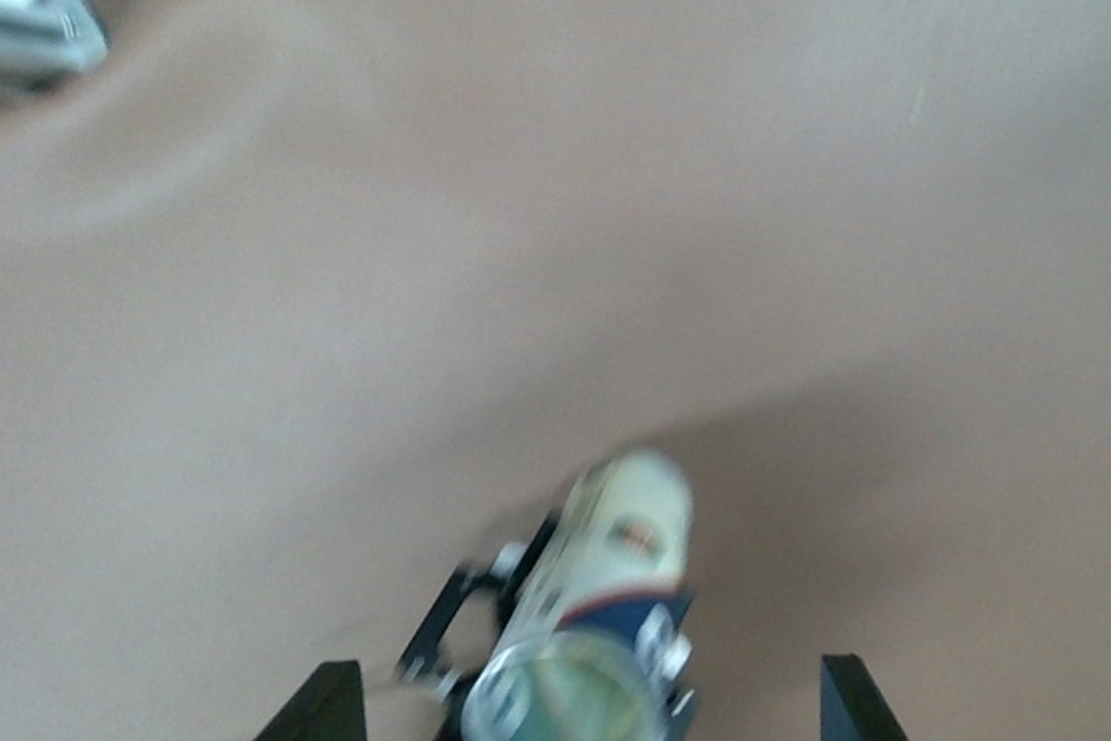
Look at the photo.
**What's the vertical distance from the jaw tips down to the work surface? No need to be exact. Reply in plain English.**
The drop is 308 mm.

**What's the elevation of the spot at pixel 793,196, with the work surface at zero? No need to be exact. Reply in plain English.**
It's 0 mm up.

